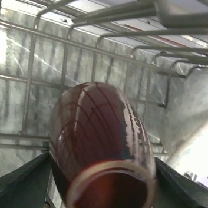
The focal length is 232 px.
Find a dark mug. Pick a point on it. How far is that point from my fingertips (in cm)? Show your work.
Where the fingertips would meet: at (98, 161), depth ≈ 14.9 cm
Dark mug: at (94, 126), depth ≈ 12.1 cm
Ahead = object depth - fingertip depth = 12.1 - 14.9 = -2.8 cm
Right of the fingertips ≈ -0.1 cm
Down from the fingertips ≈ -2.1 cm
Distance = sqrt(ahead^2 + right^2 + down^2) = sqrt((-2.8)^2 + (-0.1)^2 + (-2.1)^2) = 3.5 cm
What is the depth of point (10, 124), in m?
0.24
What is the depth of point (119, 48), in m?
0.27
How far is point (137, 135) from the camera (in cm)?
12.3
